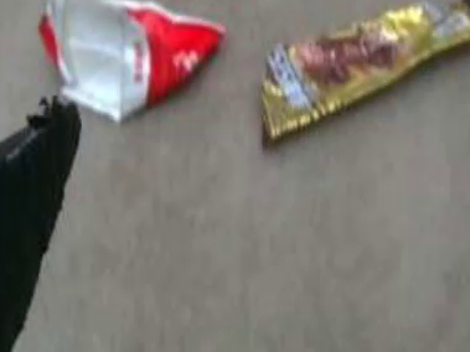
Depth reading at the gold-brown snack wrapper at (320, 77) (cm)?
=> 50
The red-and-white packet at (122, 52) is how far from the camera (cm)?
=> 50
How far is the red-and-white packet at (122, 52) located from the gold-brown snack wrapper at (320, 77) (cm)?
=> 17
